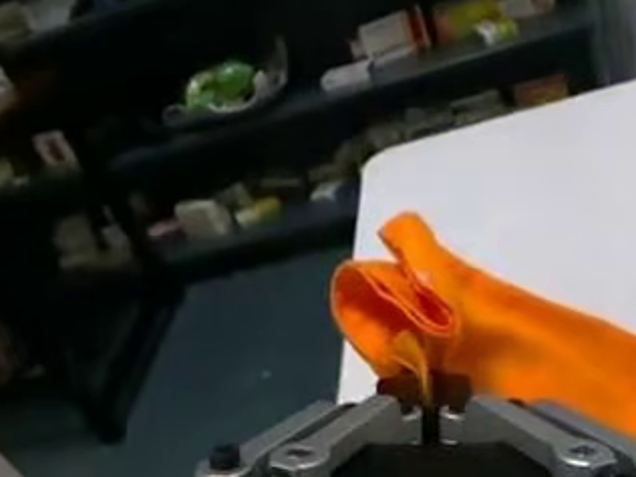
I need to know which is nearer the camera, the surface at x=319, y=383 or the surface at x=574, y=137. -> surface at x=574, y=137
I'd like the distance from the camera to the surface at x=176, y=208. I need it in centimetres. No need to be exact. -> 207
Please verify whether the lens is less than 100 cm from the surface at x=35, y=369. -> no
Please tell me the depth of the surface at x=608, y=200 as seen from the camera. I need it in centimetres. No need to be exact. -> 43
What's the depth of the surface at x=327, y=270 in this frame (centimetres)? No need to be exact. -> 189
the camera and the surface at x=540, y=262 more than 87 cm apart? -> no
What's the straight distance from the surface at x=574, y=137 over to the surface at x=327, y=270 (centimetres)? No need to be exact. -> 140
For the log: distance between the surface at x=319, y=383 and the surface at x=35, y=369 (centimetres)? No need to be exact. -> 82
